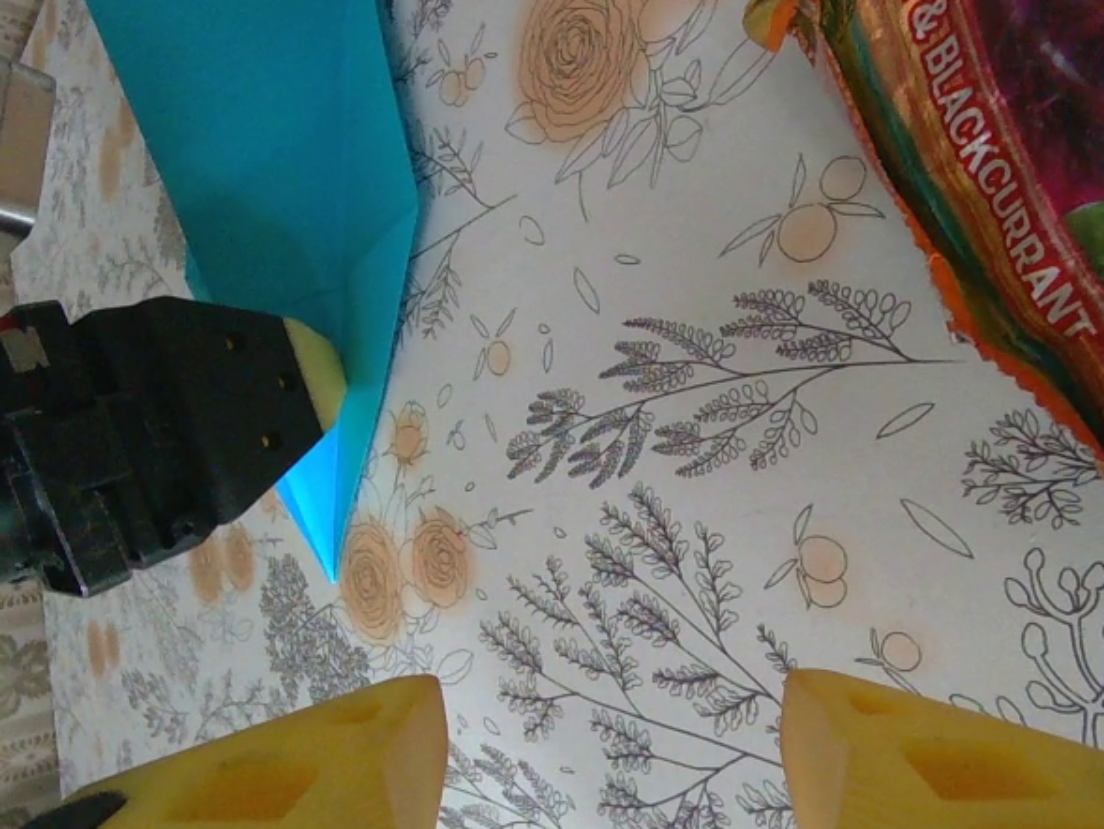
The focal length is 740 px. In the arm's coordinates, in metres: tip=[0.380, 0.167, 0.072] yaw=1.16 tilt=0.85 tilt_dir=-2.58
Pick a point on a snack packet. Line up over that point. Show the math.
Snack packet: pixel (1050, 224)
Going straight down, the gripper lands at: (824, 617)
Error right in the image ~ 0.044 m
Error up in the image ~ 0.059 m
Image right, in the arm's axes = (cos(yaw), sin(yaw)) = (cos(1.16), sin(1.16)) = (0.399, 0.917)
Image up, in the arm's axes = (-sin(yaw), cos(yaw)) = (-0.917, 0.399)
Move = error right * image right + error up * image up = 0.044 * (0.399, 0.917) + 0.059 * (-0.917, 0.399) = (-0.037, 0.064) m
Target = tip + move = (0.380, 0.167) + (-0.037, 0.064) = (0.343, 0.231) m
Distance to move = sqrt((-0.037)**2 + 0.064**2) = 0.074 m
Lined up already (within 0.02 m)? 0.074 >= 0.02, so no
